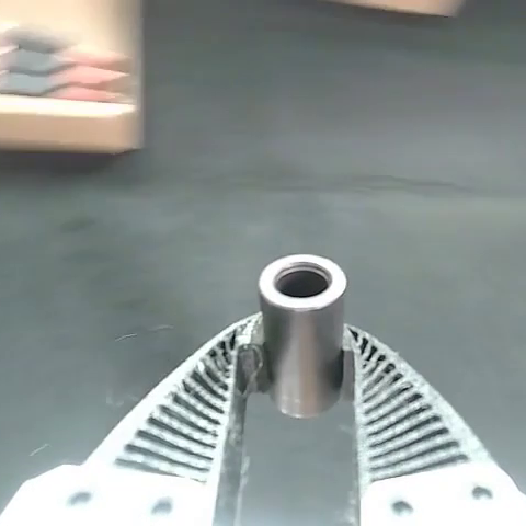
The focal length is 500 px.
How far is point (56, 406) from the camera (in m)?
0.269
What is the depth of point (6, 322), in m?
0.271
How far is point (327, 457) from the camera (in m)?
0.296
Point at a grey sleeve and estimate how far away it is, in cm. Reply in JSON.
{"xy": [302, 330], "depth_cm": 11.0}
